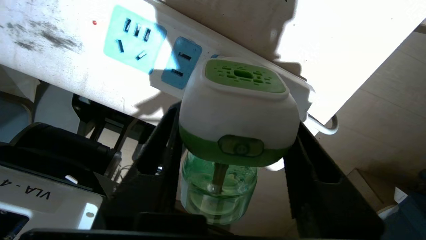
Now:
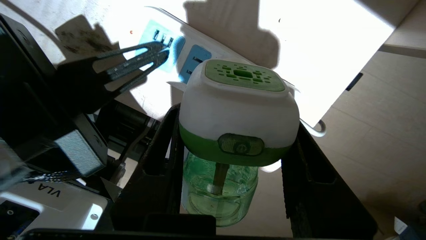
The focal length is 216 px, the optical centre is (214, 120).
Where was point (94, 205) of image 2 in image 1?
[87, 204]
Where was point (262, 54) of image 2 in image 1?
[264, 42]
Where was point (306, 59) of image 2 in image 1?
[320, 48]
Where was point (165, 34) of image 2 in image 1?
[140, 24]
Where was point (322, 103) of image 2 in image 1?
[337, 100]
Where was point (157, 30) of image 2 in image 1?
[129, 18]
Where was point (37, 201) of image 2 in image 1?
[24, 206]
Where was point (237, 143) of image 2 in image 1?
on the gripper
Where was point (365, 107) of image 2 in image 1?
[373, 78]
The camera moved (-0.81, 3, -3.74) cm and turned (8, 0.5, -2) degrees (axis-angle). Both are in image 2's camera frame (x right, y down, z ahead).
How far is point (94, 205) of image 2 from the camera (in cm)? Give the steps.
Match in image 1: (87, 204)
Lens distortion: small
Without the rotation = (87, 204) rotated by (-8, -0.5, 2) degrees = (72, 237)
Shift in y = 237 - 205 = 32 px
Pixels from centre = 237 - 120 = 117 px
Depth = (focal length · move down - pixels from centre · move ahead) / shift = (216 · 3 - 117 · (-3.74)) / 32 = (648 - (-437.58)) / 32 = 1085.58 / 32 = 33.9 cm
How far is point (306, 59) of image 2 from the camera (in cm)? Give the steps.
Match in image 1: (320, 48)
Lens distortion: small
Without the rotation = (320, 48) rotated by (-8, -0.5, 2) degrees = (316, 84)
Shift in y = 84 - 59 = 25 px
Pixels from centre = 84 - 120 = -36 px
Depth = (focal length · move down - pixels from centre · move ahead) / shift = (216 · 3 - (-36) · (-3.74)) / 25 = (648 - 134.64) / 25 = 513.36 / 25 = 20.5 cm
